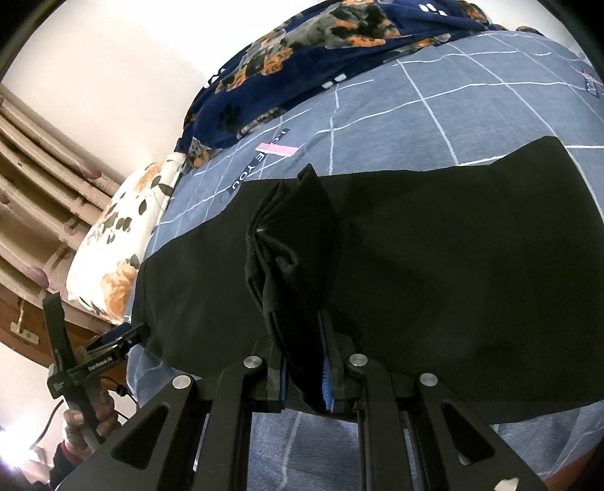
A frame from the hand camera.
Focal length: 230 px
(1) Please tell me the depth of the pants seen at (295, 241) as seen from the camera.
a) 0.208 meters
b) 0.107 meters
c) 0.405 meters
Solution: b
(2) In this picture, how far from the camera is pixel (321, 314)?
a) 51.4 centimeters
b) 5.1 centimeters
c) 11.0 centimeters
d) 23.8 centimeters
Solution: c
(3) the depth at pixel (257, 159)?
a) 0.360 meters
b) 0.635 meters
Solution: a
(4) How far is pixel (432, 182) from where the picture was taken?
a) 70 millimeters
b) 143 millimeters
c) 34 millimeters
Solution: b
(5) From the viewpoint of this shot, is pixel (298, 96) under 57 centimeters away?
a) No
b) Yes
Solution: b
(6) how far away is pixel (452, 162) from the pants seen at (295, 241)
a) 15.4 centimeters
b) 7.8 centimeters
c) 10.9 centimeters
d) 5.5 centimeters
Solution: a
